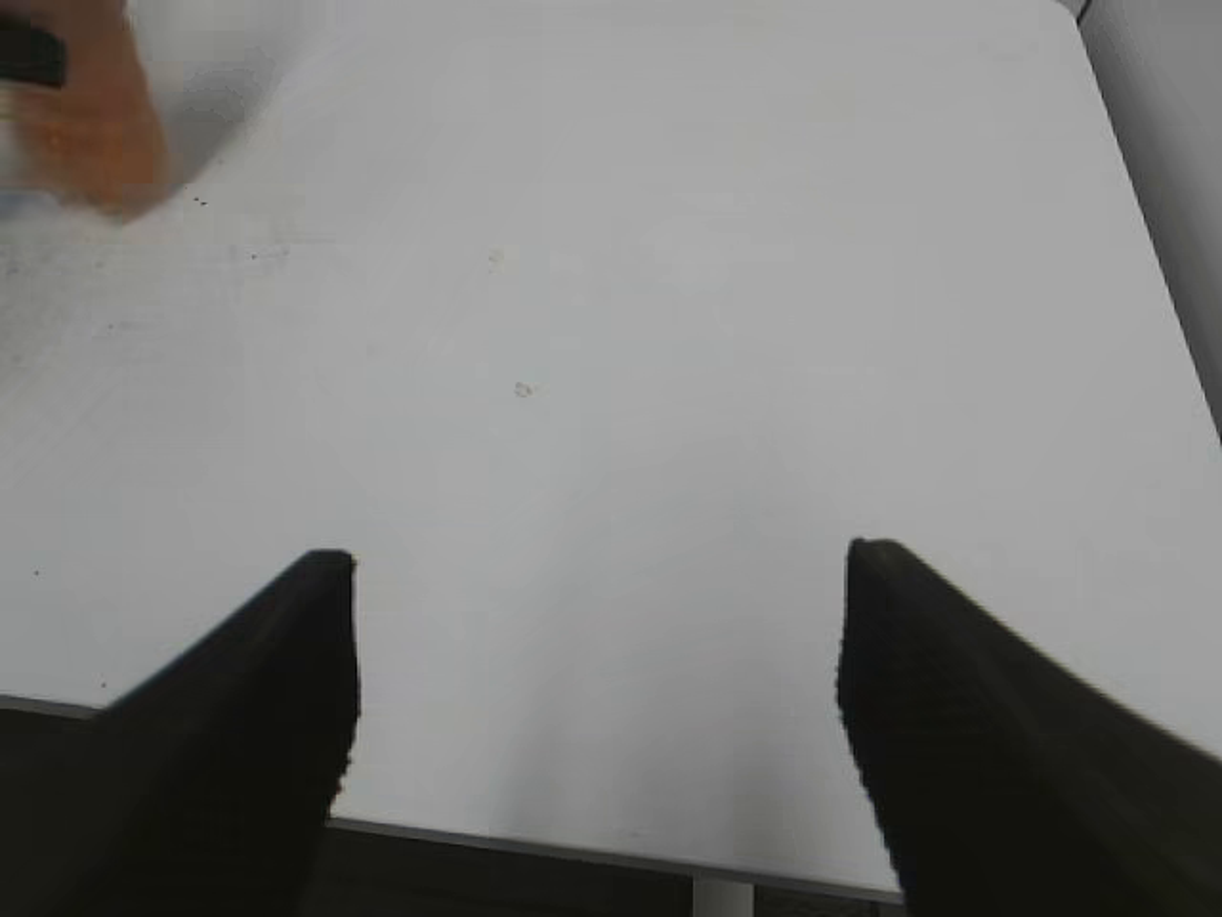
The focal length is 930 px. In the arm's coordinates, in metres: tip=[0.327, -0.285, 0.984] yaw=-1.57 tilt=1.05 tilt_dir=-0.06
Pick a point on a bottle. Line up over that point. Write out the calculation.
Bottle: at (86, 106)
Going straight down, the gripper lands at: (524, 909)
Gap right in the image ≈ -0.210 m
Gap up in the image ≈ 0.320 m
Image right, in the arm's axes = (cos(yaw), sin(yaw)) = (cos(-1.57), sin(-1.57)) = (0.001, -1.000)
Image up, in the arm's axes = (-sin(yaw), cos(yaw)) = (1.000, 0.001)
Move = gap right × image right + gap up × image up = -0.210 × (0.001, -1.000) + 0.320 × (1.000, 0.001) = (0.320, 0.210) m
Target = tip + move = (0.327, -0.285) + (0.320, 0.210) = (0.647, -0.075) m
Length of the move = √(0.320² + 0.210²) = 0.383 m
Already lined up (within 0.02 m)? 0.383 ≥ 0.02, so no
